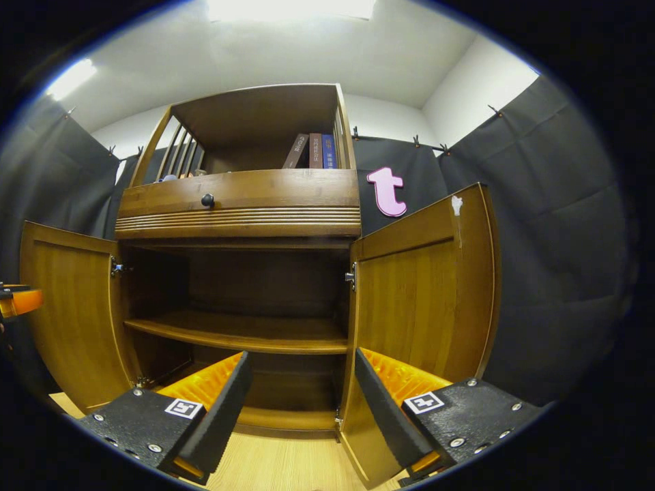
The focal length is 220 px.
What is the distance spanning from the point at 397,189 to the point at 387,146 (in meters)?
0.350

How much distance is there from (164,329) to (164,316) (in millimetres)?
155

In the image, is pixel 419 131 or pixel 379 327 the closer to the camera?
pixel 379 327

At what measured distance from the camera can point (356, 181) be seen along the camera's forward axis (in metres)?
0.428

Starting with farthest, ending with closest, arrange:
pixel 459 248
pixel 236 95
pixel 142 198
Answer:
pixel 236 95
pixel 142 198
pixel 459 248

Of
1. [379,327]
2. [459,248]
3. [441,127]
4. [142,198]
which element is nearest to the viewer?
[459,248]

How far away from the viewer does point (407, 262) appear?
0.219 meters

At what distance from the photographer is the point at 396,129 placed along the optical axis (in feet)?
6.404

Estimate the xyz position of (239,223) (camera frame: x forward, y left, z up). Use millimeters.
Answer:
(379, 162, 48)

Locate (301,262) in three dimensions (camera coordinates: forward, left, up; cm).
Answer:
(78.6, 9.2, -7.2)

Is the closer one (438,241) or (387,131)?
(438,241)

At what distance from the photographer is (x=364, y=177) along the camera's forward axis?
1.074m

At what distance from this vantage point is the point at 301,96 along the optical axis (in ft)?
1.904

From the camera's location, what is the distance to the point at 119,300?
13.38 inches

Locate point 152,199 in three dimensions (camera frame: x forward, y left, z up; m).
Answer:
(0.372, 0.394, 0.125)

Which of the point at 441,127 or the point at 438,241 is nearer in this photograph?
the point at 438,241

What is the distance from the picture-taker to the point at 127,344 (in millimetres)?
328

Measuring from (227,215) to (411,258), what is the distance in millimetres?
333

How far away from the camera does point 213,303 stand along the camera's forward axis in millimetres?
721

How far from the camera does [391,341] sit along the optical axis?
9.07 inches

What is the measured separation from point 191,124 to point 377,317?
973mm

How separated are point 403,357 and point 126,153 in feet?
5.635

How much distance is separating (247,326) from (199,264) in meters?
0.395
